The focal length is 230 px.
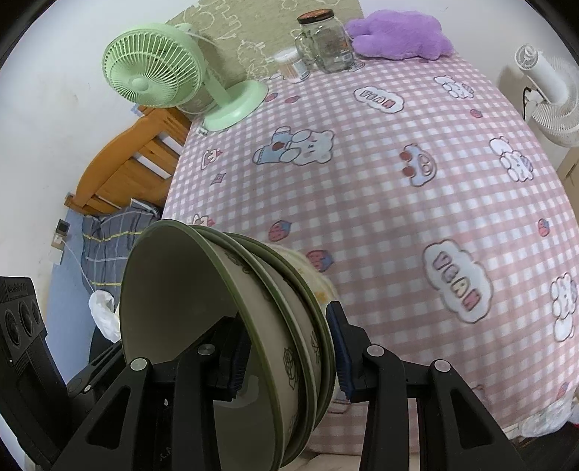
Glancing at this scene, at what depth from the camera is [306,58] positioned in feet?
1.215

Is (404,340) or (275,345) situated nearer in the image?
(275,345)

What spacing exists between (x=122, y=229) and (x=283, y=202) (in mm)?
891

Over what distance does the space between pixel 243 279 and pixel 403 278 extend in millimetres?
193

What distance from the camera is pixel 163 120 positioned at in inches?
21.17

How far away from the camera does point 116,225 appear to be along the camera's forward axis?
83.6 cm

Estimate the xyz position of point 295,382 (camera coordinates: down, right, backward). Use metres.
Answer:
(0.046, 0.002, -0.062)

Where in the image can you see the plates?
[311, 269]

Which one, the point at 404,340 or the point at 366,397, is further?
the point at 404,340

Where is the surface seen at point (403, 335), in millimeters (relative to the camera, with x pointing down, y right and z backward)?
(96, 112, -187)

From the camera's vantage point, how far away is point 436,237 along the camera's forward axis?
0.207m

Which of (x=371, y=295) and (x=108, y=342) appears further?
(x=108, y=342)

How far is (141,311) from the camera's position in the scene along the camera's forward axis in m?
0.117

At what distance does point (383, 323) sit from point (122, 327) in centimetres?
22.2

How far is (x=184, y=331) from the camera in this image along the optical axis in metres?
0.129

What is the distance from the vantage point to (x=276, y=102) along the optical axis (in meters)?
0.409

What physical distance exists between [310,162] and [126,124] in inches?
26.29

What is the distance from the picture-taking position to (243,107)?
42.6 centimetres
